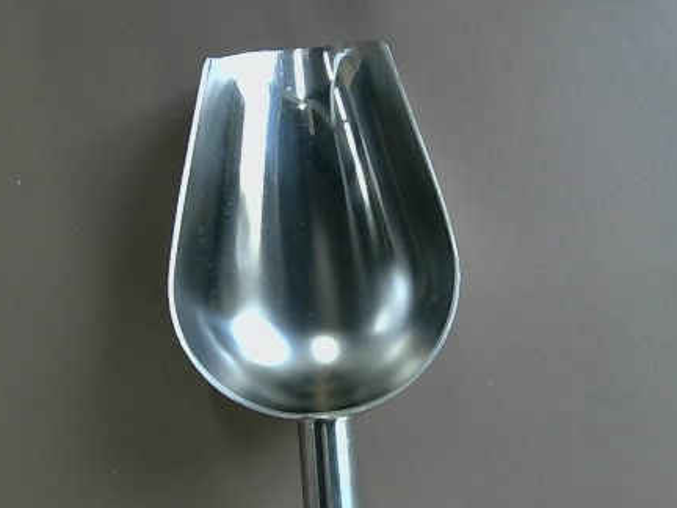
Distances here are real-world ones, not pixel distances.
The Euclidean distance from the spot at column 376, row 272 to the spot at column 337, row 72 measures 79 mm.
The camera sees the spot at column 207, row 43 at a depth of 292 mm.
In camera coordinates, the spot at column 376, row 272 has a depth of 256 mm.
The distance from the camera to the spot at column 215, row 107 is 267 mm.
The spot at column 406, row 420 lies at roughly 274 mm from the camera.
Along the camera's viewing axis, the spot at column 337, row 72 is 277 mm out.
